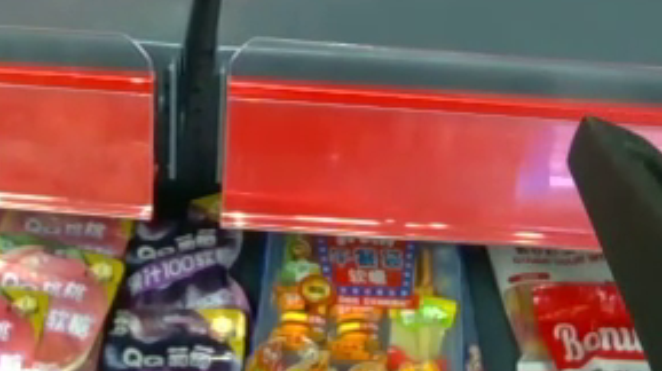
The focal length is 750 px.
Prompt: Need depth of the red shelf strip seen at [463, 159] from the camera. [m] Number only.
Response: 0.214

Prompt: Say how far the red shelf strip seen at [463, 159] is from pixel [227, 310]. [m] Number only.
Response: 0.360

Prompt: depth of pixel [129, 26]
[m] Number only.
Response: 0.201

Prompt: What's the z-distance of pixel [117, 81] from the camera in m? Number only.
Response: 0.191

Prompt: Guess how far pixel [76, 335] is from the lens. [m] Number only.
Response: 0.505

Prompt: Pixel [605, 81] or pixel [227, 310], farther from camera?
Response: pixel [227, 310]

